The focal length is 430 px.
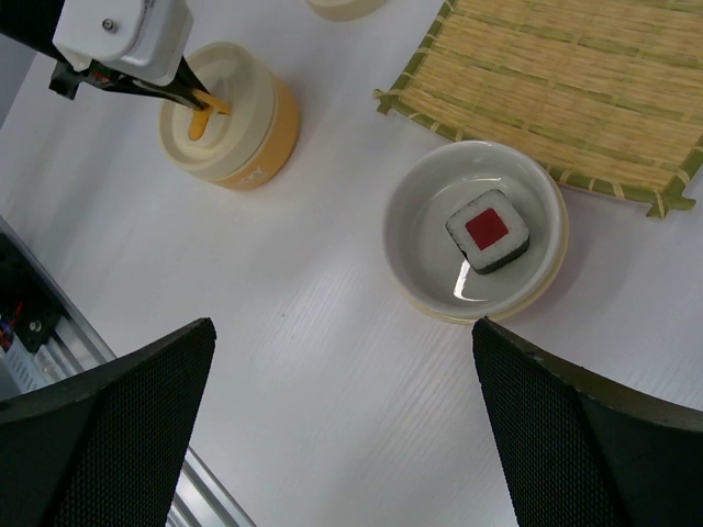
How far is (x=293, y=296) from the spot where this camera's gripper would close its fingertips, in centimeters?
22.7

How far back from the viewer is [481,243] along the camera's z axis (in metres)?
0.269

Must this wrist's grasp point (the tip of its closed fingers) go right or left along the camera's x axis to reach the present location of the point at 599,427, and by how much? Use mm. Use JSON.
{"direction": "right", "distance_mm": 47}

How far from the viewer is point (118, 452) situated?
8.7 cm

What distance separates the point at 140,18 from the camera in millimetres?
196

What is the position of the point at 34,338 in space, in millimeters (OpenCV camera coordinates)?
(-378, 85, 508)

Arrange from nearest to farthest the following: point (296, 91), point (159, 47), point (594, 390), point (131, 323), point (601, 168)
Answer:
point (594, 390) → point (159, 47) → point (601, 168) → point (296, 91) → point (131, 323)

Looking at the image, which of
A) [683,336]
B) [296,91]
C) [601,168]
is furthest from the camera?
[296,91]

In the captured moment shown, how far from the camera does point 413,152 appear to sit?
13.43 inches

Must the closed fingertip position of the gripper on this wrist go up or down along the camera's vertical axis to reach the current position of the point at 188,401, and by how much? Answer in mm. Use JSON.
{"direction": "down", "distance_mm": 19}

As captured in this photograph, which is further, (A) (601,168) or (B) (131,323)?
(B) (131,323)

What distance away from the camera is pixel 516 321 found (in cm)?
28.9

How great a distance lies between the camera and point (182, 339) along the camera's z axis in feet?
0.395

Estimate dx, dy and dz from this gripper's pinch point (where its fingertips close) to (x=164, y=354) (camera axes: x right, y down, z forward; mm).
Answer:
(-44, 2, -41)

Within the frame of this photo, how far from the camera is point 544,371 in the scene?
9.7 cm

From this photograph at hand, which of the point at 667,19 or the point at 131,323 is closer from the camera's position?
the point at 667,19

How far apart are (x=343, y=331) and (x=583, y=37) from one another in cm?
27.3

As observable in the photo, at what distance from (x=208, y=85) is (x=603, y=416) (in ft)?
1.276

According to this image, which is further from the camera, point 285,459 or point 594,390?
point 285,459

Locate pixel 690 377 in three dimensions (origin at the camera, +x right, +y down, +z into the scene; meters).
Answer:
(0.195, 0.063, 0.244)

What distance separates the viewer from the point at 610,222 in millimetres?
273

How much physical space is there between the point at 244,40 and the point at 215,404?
14.38 inches

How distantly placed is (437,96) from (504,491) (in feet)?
0.928

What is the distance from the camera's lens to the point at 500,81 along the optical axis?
313 mm

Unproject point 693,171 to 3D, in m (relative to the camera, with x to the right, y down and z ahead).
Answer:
(0.195, -0.054, 0.243)

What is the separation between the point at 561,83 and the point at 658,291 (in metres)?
0.152

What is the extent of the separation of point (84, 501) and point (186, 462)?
36.5 centimetres
